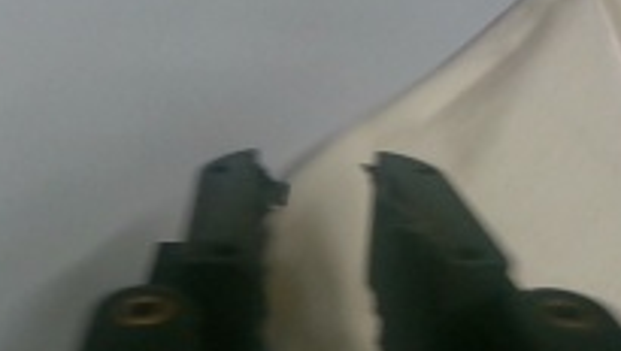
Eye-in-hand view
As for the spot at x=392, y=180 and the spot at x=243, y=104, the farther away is the spot at x=243, y=104.
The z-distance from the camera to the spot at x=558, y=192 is 149 mm.
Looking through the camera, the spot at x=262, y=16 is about 161 mm away.
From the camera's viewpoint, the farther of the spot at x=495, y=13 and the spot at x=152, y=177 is the spot at x=495, y=13.
